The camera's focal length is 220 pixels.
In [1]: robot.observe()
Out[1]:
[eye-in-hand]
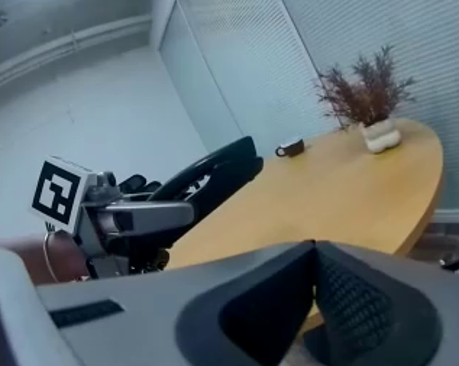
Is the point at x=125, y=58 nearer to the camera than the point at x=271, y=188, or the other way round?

Going with the point at x=271, y=188.

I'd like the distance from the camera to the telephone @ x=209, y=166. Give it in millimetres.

Around 272 mm.

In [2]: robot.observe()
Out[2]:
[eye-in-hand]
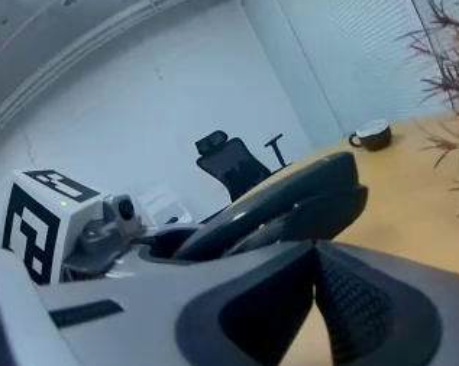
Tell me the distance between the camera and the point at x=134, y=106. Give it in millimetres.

Approximately 2847 mm.

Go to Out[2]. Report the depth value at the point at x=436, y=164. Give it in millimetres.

It's roughly 284 mm from the lens.

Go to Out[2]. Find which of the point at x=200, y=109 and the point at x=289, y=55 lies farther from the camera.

The point at x=200, y=109 lies farther out.

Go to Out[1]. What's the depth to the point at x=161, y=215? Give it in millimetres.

250 mm from the camera.

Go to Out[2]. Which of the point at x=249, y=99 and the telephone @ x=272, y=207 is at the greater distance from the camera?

The point at x=249, y=99 is the more distant one.

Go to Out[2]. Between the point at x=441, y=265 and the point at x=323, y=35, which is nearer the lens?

I'd say the point at x=441, y=265.

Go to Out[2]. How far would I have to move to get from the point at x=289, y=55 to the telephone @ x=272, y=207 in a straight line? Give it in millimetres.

Just about 2046 mm.

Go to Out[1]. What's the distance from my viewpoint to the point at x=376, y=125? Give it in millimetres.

432 mm.

